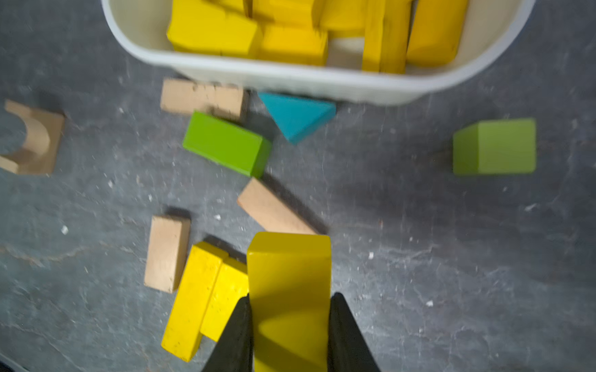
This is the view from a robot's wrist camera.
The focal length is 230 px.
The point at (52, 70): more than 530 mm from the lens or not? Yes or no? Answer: no
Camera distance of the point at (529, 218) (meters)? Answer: That's 0.173 m.
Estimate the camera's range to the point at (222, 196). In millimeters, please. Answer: It's 201 mm away.
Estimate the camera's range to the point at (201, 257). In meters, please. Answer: It's about 0.188 m away.
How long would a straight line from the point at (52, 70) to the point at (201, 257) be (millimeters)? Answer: The distance is about 249 mm.
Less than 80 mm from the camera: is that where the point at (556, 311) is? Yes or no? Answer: no
